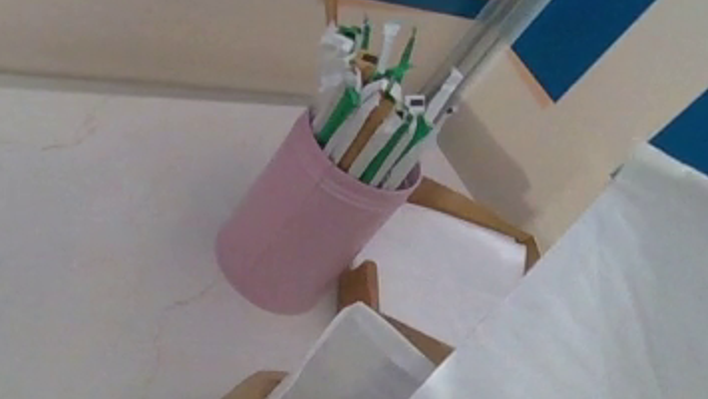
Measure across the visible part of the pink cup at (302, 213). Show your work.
Actual span ≈ 9.8 cm
Endpoints: (255, 180), (358, 252)
Span in the image = √((358 − 255)² + (252 − 180)²) = 126 px
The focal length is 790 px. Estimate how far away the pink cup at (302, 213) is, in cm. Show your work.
Distance from the camera = focal length × actual span ÷ span in the image = 790 × 9.8 ÷ 126 = 61.4 cm
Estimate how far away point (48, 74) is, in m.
0.717
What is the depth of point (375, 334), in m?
0.299
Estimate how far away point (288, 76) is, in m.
0.883
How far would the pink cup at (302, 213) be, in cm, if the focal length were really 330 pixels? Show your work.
Distance from the camera = focal length × actual span ÷ span in the image = 330 × 9.8 ÷ 126 = 25.7 cm
